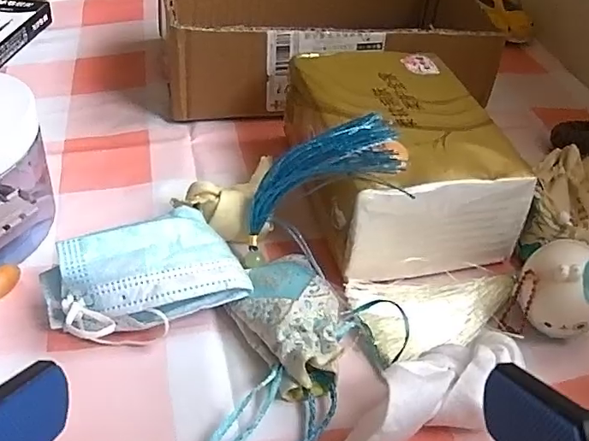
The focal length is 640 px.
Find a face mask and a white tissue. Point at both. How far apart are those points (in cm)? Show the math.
Face mask: at (163, 269), depth: about 27.9 cm
White tissue: at (438, 389), depth: about 23.1 cm
Difference in the image plane: about 11.9 cm
Depth difference = 27.9 - 23.1 = 4.8 cm
Distance = sqrt(difference in the image plane^2 + depth difference^2) = sqrt(11.9^2 + 4.8^2) = 12.8 cm
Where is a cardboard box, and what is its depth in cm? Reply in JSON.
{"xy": [220, 45], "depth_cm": 38.3}
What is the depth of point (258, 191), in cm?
31.2
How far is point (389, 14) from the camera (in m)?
0.53
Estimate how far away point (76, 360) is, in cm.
27.7
